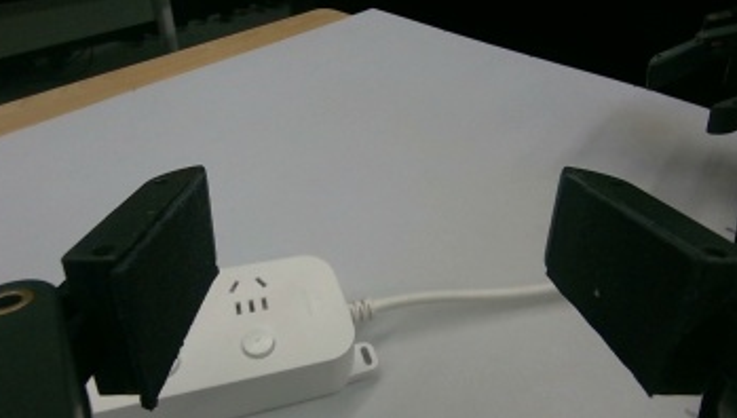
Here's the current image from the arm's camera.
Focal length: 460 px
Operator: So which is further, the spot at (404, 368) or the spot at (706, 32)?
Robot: the spot at (706, 32)
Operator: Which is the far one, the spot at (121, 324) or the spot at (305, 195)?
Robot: the spot at (305, 195)
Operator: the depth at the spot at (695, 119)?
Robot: 0.495 m
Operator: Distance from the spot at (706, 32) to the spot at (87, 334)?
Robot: 0.431 m
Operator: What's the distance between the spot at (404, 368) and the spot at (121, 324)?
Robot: 0.190 m
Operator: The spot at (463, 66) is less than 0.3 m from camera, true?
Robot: no
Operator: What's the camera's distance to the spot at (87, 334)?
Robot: 0.069 m
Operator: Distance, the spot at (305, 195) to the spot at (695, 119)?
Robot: 0.428 m
